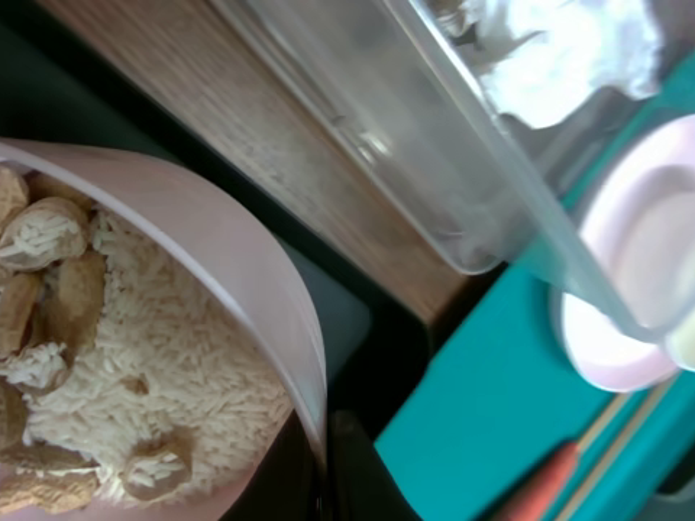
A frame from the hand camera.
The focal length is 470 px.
- Depth of pixel (x=210, y=157) from the viewer, in inches?
= 7.5
- Farther one, pixel (x=364, y=201) or pixel (x=681, y=42)?
= pixel (x=681, y=42)
- For this image, determine the depth of pixel (x=442, y=181). I need it in inches.
= 9.4
- Which of these is closer to the viewer: pixel (x=613, y=426) or pixel (x=177, y=51)?
= pixel (x=177, y=51)
- Depth reading at pixel (x=248, y=125), in inches?
= 7.6
